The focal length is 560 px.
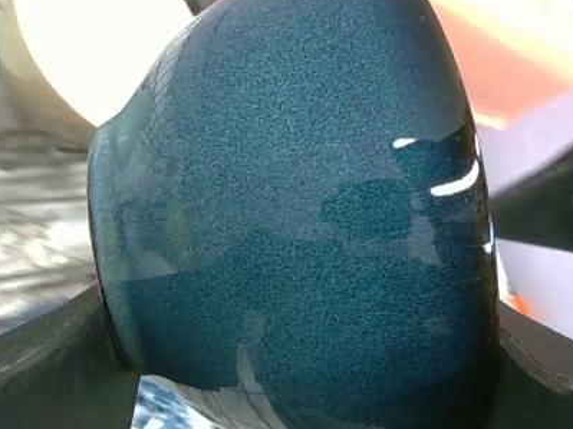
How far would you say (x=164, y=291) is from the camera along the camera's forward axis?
9.9 cm

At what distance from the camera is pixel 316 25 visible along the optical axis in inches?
3.51

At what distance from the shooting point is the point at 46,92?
268mm

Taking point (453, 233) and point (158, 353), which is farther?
point (158, 353)

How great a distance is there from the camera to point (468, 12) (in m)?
0.408

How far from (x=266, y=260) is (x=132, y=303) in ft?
0.102

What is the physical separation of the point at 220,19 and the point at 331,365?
6.1 centimetres

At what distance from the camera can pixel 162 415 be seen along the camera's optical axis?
0.743 feet

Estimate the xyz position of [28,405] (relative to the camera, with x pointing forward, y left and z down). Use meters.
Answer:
(0.083, 0.037, 0.027)

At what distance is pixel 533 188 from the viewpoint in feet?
0.794

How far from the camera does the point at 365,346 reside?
0.087 meters

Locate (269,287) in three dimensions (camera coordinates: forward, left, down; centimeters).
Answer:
(8.9, 0.3, 1.1)

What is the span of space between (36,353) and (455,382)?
6.7 centimetres

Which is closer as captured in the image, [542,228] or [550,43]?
[542,228]

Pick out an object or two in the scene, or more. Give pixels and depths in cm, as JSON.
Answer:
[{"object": "dark blue bowl", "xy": [302, 200], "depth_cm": 8.6}]

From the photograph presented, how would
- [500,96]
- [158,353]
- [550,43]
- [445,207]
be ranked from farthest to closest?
[500,96], [550,43], [158,353], [445,207]

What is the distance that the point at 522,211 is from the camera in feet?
0.816

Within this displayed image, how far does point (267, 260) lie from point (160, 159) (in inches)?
1.03
